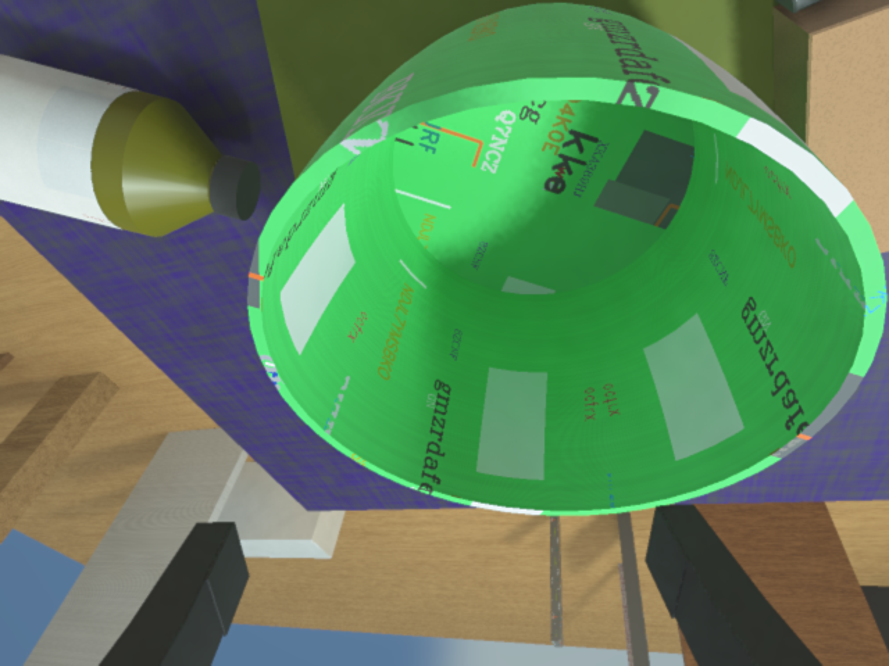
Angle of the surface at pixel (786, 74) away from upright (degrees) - 0 degrees
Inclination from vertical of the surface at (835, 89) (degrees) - 90 degrees
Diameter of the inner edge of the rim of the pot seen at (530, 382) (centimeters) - 18.0 cm
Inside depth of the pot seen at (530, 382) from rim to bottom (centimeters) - 13.4 cm
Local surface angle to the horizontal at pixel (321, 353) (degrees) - 87 degrees
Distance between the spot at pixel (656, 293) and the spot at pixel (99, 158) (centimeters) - 27.3 cm
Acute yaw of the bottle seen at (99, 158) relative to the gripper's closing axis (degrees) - 13 degrees
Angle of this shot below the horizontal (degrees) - 44 degrees
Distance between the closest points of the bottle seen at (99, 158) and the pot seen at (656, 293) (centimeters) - 5.6 cm
